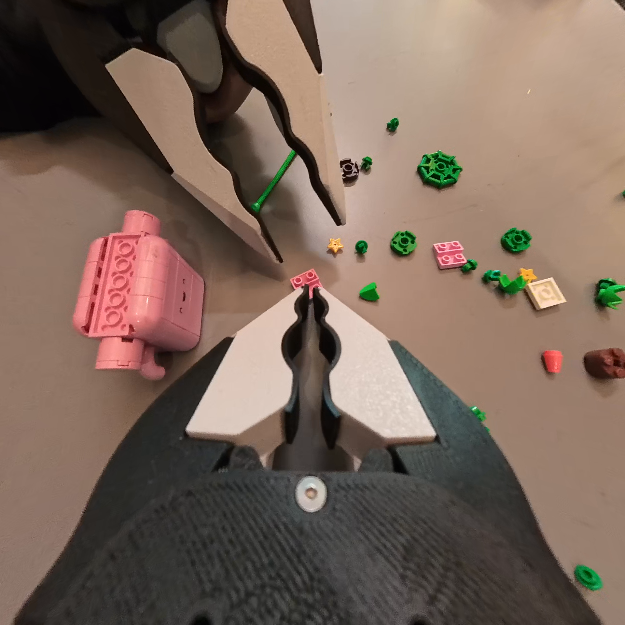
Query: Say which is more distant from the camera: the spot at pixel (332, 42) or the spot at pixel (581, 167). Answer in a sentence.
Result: The farther one is the spot at pixel (332, 42).
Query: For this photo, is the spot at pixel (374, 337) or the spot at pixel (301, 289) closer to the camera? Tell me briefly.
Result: The spot at pixel (374, 337), by the look of it.
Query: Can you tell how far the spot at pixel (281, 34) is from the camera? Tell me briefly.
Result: Close to 0.105 m.
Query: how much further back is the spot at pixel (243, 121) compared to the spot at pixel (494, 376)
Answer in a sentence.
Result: My estimate is 0.055 m.
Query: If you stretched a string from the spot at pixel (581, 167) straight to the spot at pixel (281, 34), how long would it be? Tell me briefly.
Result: Close to 0.219 m.
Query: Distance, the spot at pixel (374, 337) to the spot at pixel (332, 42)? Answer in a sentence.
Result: I'd say 0.273 m.
